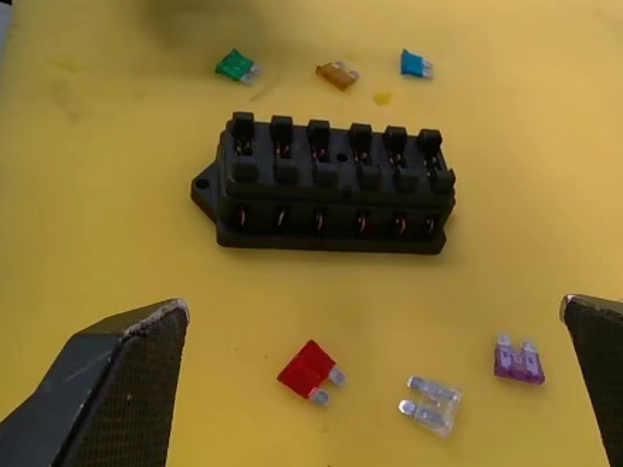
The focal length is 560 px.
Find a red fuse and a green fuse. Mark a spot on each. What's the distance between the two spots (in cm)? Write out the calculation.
Red fuse: pixel (310, 366), depth ≈ 19.0 cm
Green fuse: pixel (240, 68), depth ≈ 27.9 cm
Offset in the image plane ≈ 13.9 cm
Depth offset = 27.9 - 19.0 = 8.9 cm
Total distance = sqrt(offset in the image plane^2 + depth offset^2) = sqrt(13.9^2 + 8.9^2) = 16.5 cm
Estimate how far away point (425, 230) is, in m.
0.228
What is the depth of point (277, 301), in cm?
20.8
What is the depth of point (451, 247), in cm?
24.0
